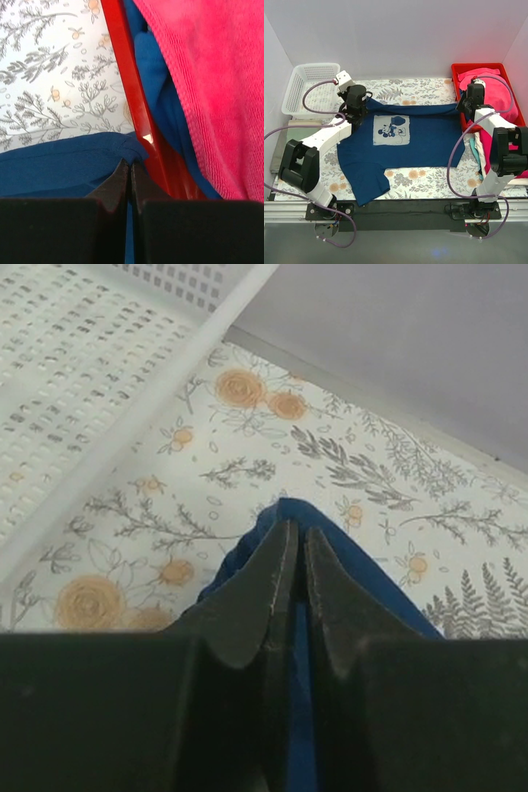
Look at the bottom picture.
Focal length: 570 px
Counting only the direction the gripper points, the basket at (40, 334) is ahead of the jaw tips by 280mm.
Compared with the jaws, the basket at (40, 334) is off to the left.
